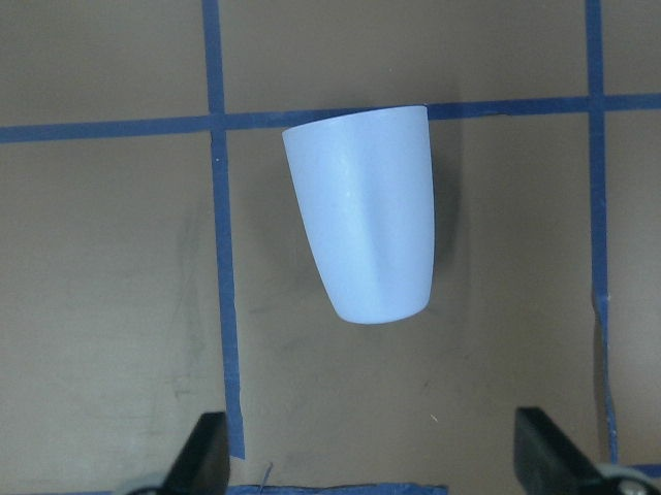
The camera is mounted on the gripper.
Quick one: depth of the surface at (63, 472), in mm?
313 millimeters
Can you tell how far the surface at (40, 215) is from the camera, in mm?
304 millimeters
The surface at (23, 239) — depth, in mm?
304 millimeters
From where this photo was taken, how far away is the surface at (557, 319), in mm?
307 millimeters
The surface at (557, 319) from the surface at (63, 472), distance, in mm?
337 millimeters
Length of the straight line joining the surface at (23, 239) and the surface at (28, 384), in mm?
94 millimeters
